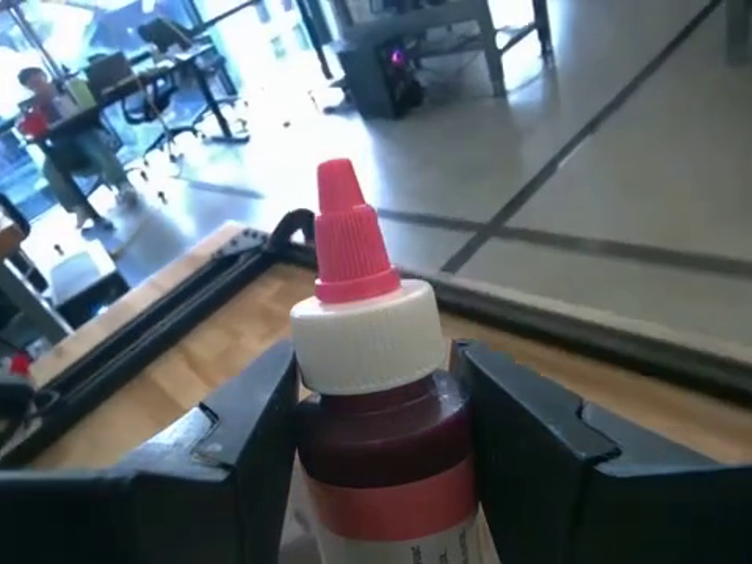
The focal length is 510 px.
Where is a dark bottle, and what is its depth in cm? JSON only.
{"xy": [383, 415], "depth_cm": 8.8}
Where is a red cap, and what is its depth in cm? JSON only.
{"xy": [359, 276], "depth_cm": 9.1}
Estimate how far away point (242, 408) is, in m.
0.073
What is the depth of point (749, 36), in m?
2.474
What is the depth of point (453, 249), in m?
1.993
